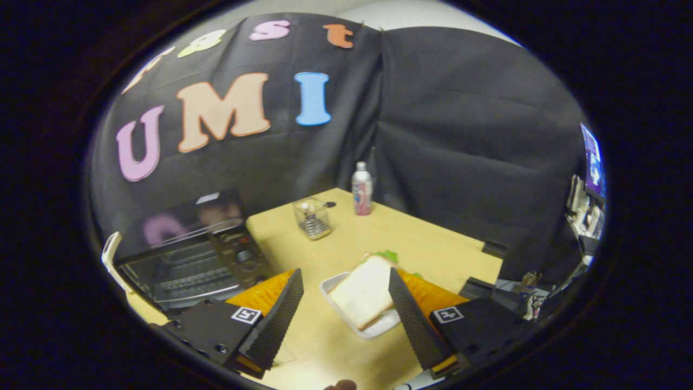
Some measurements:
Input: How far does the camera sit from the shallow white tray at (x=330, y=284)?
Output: roughly 27.1 cm
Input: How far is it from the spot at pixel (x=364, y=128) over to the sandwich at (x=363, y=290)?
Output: roughly 87.7 cm
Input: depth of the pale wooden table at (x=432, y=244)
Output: roughly 42.4 cm
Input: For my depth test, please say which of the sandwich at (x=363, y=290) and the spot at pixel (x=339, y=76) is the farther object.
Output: the spot at pixel (x=339, y=76)
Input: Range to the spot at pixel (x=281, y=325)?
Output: roughly 7.3 cm
